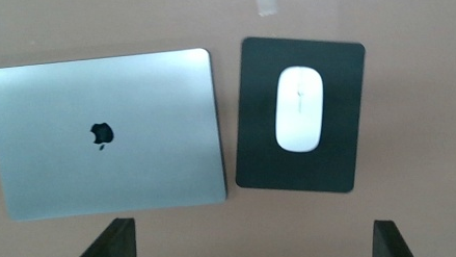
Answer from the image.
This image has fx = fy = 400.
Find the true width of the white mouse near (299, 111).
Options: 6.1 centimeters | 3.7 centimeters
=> 6.1 centimeters
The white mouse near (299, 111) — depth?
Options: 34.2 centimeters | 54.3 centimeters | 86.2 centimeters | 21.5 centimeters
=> 54.3 centimeters
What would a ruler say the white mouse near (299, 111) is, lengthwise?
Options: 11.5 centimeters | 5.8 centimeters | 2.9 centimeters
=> 11.5 centimeters
